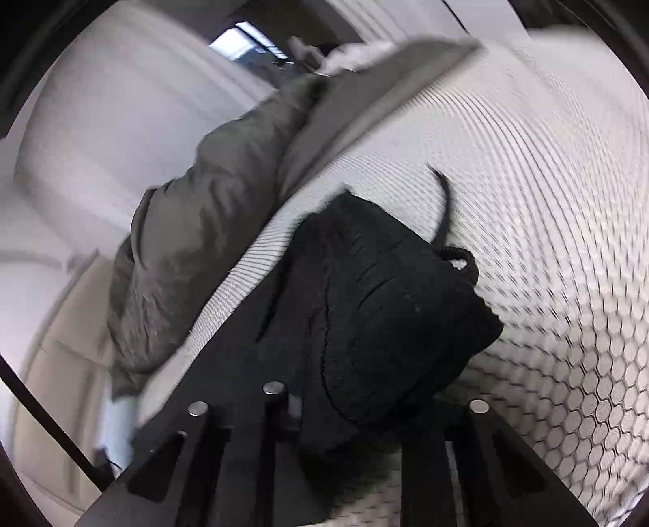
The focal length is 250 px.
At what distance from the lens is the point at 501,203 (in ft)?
0.492

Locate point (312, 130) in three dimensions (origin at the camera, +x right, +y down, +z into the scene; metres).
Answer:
(-0.039, -0.288, 0.438)

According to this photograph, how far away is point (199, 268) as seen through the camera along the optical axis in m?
0.511

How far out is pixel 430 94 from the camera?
292mm

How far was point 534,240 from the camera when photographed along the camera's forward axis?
0.390 ft

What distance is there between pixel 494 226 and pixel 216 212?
0.482 m

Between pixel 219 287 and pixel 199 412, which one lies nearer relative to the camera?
pixel 199 412

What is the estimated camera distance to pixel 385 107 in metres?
0.354

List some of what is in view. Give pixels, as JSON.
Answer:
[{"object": "bare mattress", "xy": [548, 203]}, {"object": "pants", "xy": [385, 304]}]

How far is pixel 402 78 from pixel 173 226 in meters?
0.559

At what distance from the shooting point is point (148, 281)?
526mm

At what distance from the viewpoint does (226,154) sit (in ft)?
1.505

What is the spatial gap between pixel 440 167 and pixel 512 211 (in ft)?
0.332

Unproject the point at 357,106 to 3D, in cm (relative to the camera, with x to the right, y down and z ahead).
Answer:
(4.8, -30.8, 38.0)

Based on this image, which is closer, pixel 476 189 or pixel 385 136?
pixel 476 189

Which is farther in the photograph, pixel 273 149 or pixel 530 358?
pixel 273 149

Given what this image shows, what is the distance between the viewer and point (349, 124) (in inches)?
15.44

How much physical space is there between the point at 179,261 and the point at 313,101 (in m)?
0.496
